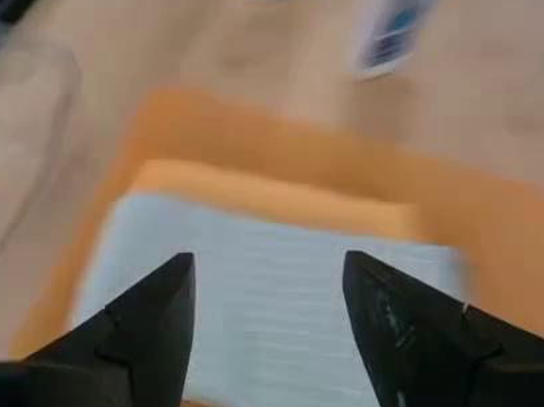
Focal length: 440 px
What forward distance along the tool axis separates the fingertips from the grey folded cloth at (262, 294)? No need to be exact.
The grey folded cloth at (262, 294): 9 centimetres.
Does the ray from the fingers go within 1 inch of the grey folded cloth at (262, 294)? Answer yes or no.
No
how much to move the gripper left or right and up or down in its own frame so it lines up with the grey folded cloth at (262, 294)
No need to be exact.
You'd move 1 centimetre to the right and 7 centimetres down.
